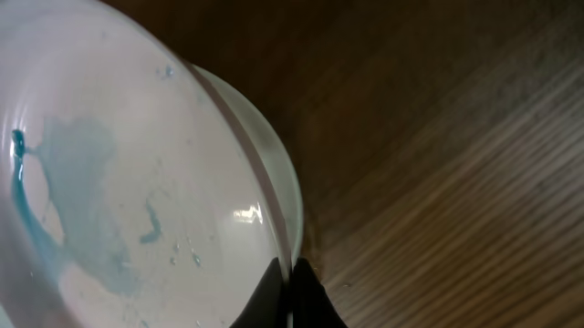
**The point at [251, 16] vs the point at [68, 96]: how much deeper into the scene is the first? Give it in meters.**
0.055

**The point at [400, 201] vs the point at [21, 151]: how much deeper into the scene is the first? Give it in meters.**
0.047

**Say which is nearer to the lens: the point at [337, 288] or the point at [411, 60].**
point at [411, 60]

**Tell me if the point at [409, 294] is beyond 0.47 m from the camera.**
no

